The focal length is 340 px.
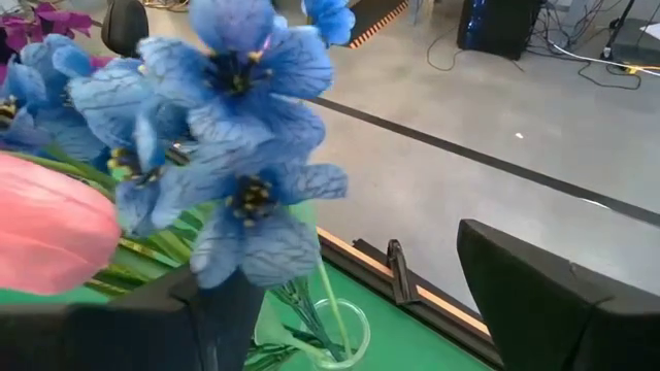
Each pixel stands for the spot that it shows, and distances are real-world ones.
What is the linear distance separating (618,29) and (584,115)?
900 millimetres

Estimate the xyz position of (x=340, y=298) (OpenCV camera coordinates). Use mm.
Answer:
(14, 131, 376)

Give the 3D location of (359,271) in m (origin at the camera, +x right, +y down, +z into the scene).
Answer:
(0.037, 0.105, 0.394)

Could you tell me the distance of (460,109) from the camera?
6.584ft

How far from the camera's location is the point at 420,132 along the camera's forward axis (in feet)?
6.182

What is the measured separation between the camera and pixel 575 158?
1679mm

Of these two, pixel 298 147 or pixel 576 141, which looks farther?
pixel 576 141

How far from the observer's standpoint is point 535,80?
7.058 feet

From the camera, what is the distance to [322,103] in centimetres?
213.4

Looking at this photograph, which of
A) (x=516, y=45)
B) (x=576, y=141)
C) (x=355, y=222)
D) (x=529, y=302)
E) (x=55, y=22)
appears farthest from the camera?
(x=516, y=45)

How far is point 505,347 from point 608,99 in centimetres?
255.5

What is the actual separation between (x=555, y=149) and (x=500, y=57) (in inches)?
38.55

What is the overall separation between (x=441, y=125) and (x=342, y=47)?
1.145m

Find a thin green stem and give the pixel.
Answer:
(332, 303)

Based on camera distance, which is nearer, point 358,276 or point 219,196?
point 219,196

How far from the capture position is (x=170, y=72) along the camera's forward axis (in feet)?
0.248

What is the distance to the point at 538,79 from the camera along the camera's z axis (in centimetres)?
215.7

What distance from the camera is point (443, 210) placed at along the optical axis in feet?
4.987
